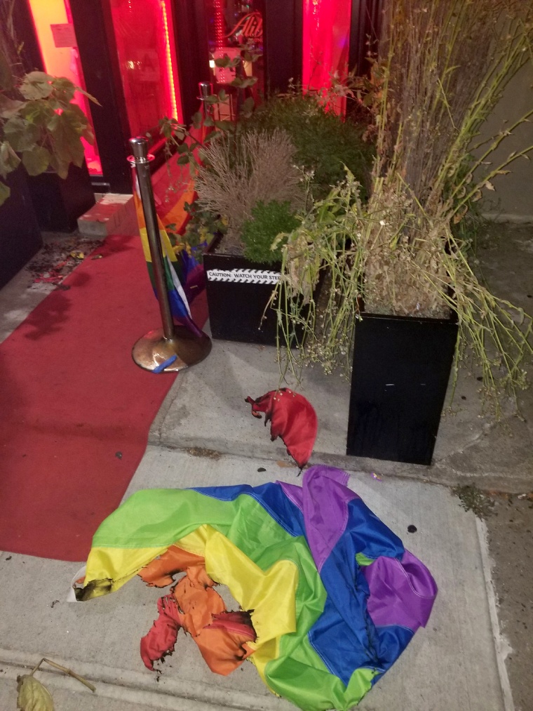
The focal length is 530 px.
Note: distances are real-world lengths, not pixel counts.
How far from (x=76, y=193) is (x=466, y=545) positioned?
146 inches

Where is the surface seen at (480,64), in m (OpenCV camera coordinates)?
(0.69, -0.93, 1.71)

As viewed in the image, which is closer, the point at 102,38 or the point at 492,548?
the point at 492,548

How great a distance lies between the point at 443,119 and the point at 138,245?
2.77 metres

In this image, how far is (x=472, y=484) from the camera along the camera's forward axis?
2166 millimetres

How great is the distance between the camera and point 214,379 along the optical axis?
2646mm

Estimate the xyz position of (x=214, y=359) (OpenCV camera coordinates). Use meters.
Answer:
(-0.27, 0.02, 2.78)

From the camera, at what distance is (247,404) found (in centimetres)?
250

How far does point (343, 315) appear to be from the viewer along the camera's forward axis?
1889 mm

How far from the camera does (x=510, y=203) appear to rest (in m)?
4.07

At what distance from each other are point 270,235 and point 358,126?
53.6 inches

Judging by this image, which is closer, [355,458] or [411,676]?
[411,676]

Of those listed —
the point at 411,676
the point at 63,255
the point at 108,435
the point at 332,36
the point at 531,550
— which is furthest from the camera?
the point at 332,36

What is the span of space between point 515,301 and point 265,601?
7.80 ft

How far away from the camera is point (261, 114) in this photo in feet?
11.0

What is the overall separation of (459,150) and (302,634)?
5.38ft

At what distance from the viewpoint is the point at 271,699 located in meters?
1.56

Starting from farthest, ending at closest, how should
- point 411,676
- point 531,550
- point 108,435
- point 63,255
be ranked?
point 63,255, point 108,435, point 531,550, point 411,676

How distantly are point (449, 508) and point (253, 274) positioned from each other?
4.50 feet

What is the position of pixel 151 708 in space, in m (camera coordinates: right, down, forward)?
(-0.33, 1.03, 1.55)

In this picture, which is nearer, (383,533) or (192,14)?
(383,533)

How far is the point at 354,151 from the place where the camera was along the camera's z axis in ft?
9.77

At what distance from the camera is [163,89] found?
5.62 metres
